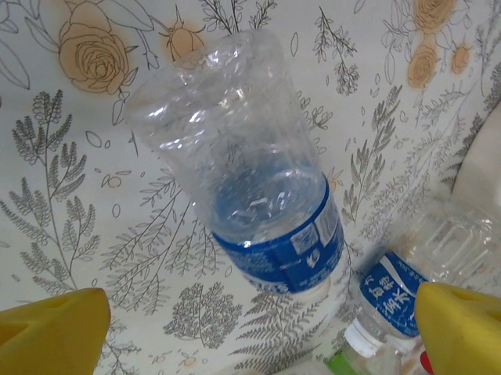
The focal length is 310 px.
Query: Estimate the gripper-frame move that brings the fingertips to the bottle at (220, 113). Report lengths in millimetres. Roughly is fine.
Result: 19 to the left / 37 up / 93 forward
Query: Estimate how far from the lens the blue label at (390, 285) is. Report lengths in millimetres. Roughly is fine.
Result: 254
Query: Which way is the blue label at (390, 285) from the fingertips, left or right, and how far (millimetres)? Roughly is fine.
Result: 113 to the right
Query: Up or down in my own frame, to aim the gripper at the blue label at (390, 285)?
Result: down
